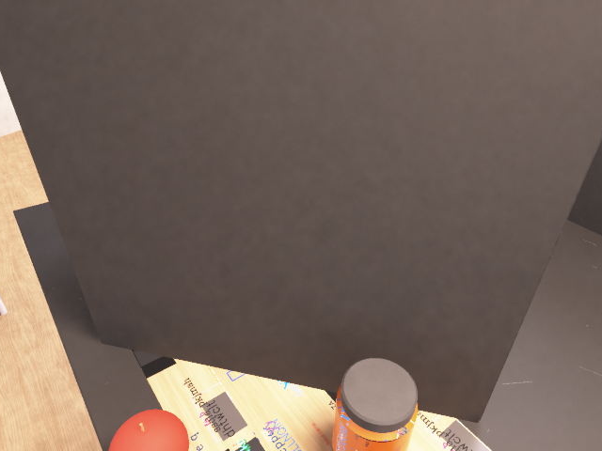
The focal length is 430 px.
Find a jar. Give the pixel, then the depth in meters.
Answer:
(374, 408), 0.340 meters

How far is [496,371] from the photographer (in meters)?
0.417

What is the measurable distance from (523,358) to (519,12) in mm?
449

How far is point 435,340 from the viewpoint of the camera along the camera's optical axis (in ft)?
1.361

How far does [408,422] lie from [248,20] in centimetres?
33.1

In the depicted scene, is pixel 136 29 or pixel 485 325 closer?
pixel 136 29

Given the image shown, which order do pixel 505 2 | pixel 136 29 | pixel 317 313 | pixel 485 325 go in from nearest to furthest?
pixel 505 2, pixel 136 29, pixel 485 325, pixel 317 313

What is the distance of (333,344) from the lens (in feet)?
1.493

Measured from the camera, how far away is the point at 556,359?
1.764 ft

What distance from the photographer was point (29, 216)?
80.6cm

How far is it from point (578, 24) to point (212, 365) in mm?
494

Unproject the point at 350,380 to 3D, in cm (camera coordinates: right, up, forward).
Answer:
(4.3, -13.2, 36.2)

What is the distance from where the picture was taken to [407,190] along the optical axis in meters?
0.334

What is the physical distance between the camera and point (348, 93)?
305 millimetres

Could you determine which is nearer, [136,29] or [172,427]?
[136,29]

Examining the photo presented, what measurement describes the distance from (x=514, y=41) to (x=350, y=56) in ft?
0.344

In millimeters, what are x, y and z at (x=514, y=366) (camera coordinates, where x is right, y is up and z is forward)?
(275, -182, 529)

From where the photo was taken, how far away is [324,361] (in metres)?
0.474
